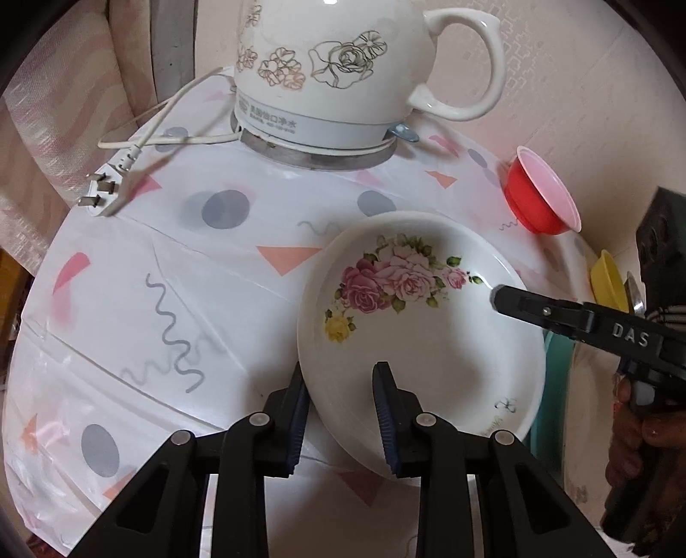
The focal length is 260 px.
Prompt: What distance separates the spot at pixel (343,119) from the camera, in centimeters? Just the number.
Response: 14.2

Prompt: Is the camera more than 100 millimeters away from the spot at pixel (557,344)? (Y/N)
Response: Y

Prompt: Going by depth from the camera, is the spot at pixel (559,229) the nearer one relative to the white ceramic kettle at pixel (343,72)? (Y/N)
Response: N

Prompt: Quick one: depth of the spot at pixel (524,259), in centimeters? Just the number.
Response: 21.2

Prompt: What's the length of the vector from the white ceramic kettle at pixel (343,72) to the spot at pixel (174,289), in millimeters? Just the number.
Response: 155

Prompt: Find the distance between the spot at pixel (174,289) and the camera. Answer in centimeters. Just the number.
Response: 12.4

